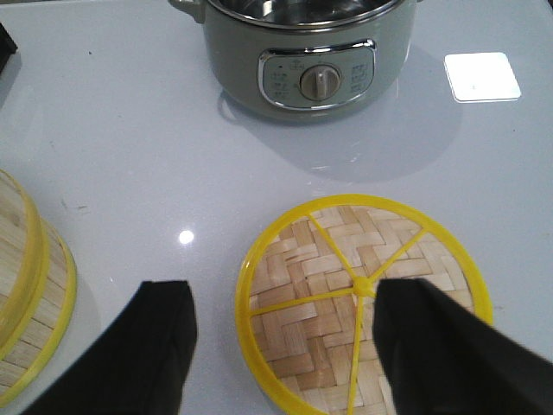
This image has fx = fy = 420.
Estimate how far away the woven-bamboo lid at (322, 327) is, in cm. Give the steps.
Real span ≈ 22.0 cm
Edge pixels: (261, 386), (435, 221)
Span in the image = √((435 - 261)² + (386 - 221)²) = 240 px
Depth = focal length × real span / span in the image = 420 × 22.0 / 240 = 38.5 cm
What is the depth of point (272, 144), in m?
0.50
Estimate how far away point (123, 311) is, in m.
0.09
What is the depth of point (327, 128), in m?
0.51
